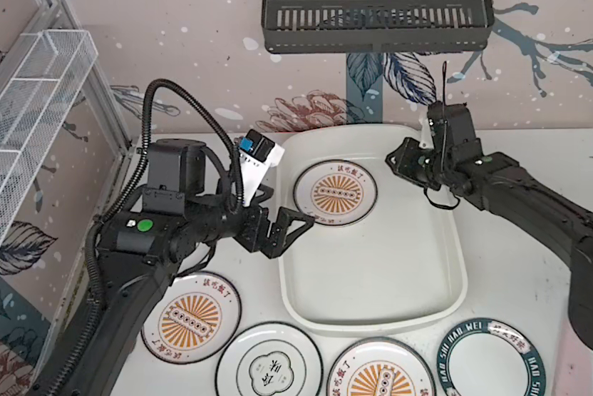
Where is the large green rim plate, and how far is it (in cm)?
(492, 370), 87.3 cm
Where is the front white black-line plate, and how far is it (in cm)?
(269, 375), 87.3 cm
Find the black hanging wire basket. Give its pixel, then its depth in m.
(300, 13), 0.956 m
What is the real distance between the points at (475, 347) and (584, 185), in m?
0.481
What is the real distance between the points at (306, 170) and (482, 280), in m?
0.435
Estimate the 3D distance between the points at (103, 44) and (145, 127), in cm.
61.3
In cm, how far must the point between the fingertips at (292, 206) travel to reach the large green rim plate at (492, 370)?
44.5
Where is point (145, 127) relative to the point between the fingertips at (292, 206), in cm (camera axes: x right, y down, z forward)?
-14.8, -9.7, -17.7
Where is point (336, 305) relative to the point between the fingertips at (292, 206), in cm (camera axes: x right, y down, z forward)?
6.1, 18.8, 18.5
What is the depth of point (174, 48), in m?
1.089
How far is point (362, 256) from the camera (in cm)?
102.1
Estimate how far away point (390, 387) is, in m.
0.857
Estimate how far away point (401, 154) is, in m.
0.867
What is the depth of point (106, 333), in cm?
46.0
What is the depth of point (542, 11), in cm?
102.8
